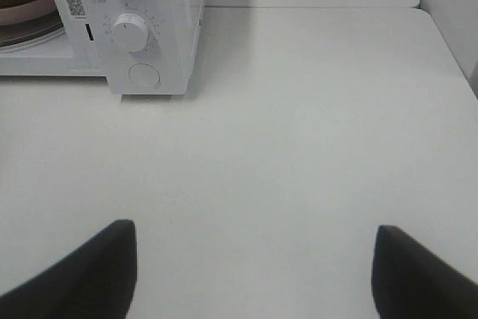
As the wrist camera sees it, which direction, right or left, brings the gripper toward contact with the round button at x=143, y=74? left
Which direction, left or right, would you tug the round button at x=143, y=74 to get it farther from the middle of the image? left
